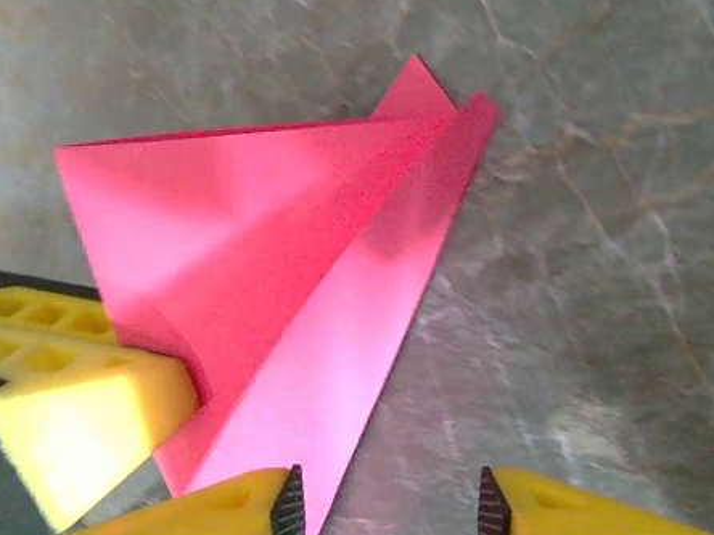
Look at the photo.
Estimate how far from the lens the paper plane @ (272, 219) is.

0.122 metres or so.

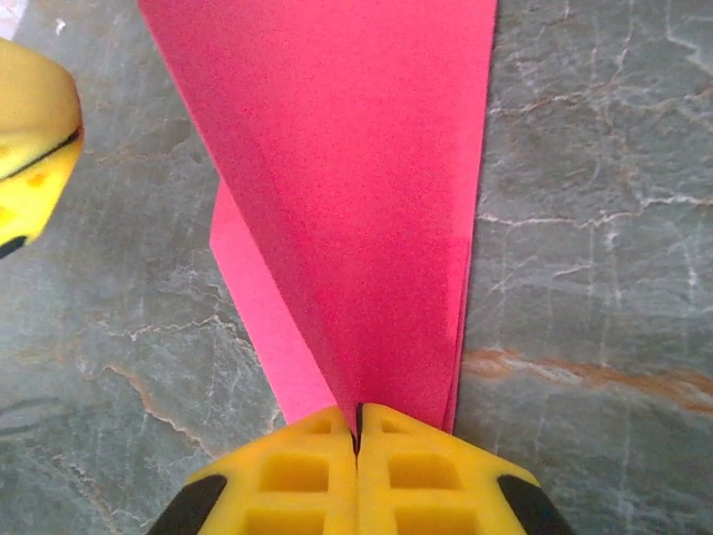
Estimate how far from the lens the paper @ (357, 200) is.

0.111 metres or so.

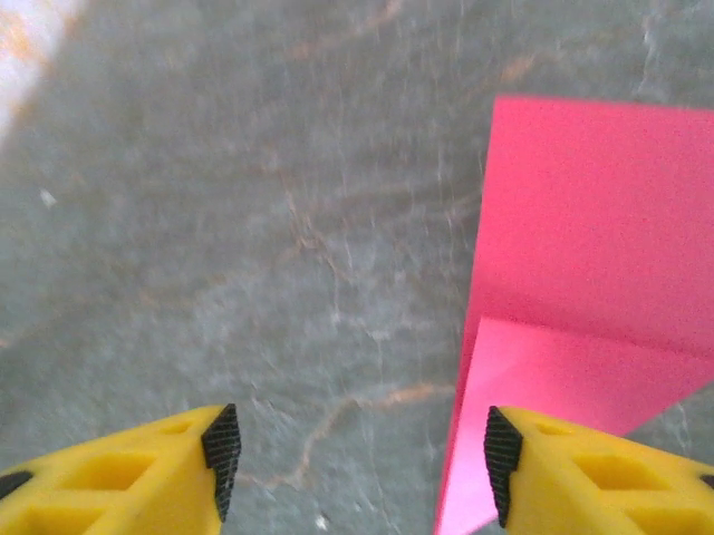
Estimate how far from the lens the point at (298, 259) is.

0.250 metres or so.

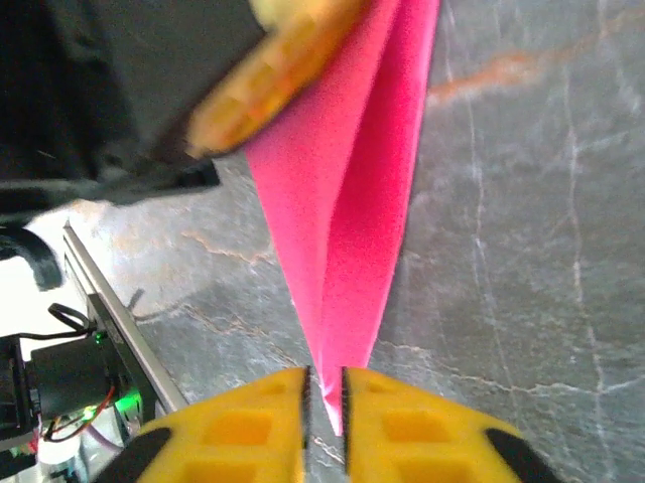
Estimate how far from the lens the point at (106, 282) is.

0.405 metres or so.

